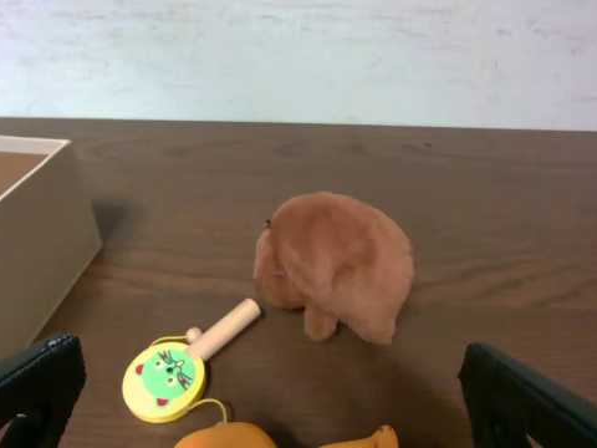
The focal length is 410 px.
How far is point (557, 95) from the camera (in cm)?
55.7
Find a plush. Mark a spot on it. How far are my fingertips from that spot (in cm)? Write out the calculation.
Where the fingertips would meet: pixel (267, 370), depth ≈ 9.5 cm
Plush: pixel (335, 260), depth ≈ 24.6 cm
Forward = object depth - fingertip depth = 24.6 - 9.5 = 15.1 cm
Right of the fingertips ≈ 4.1 cm
Down from the fingertips ≈ -1.2 cm
Distance = √(forward² + right² + down²) = √(15.1² + 4.1² + (-1.2)²) = 15.7 cm
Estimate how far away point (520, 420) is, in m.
0.075
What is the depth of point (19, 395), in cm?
7.4
